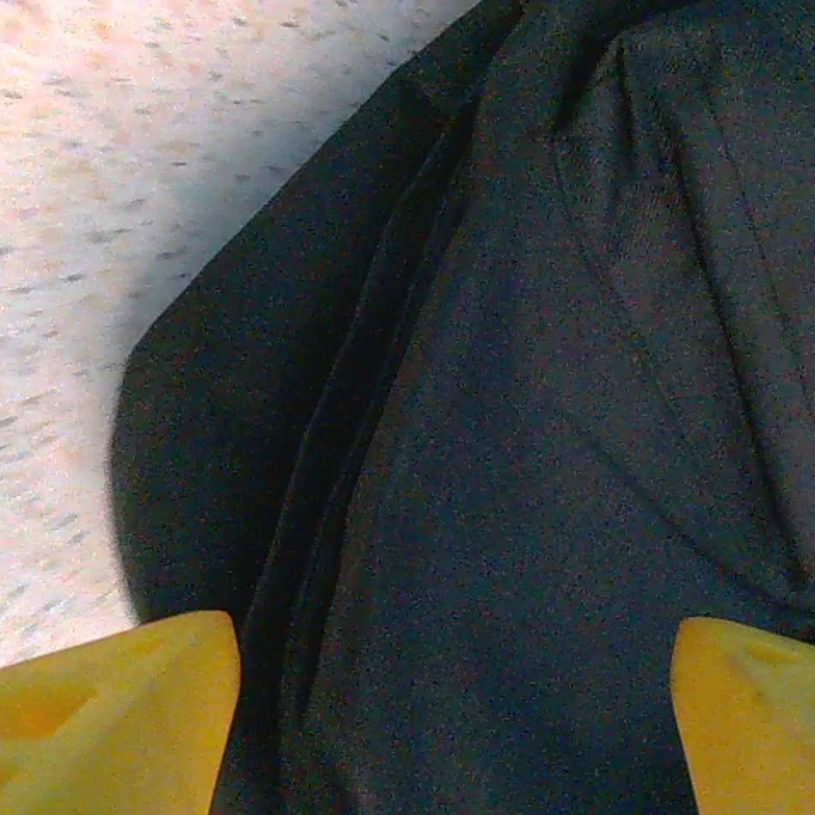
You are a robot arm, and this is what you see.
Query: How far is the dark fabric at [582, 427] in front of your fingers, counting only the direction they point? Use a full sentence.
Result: The gripper's remaining advance to be level with the dark fabric at [582, 427] is 0.113 meters.
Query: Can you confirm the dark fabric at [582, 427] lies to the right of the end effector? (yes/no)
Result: Yes.
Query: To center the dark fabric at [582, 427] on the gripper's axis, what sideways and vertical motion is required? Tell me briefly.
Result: The gripper should go 0.039 meters right and 0.025 meters down.
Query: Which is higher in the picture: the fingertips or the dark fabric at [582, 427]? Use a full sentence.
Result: The dark fabric at [582, 427] is higher in the picture.
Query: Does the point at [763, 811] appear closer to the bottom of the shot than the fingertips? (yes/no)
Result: Yes.
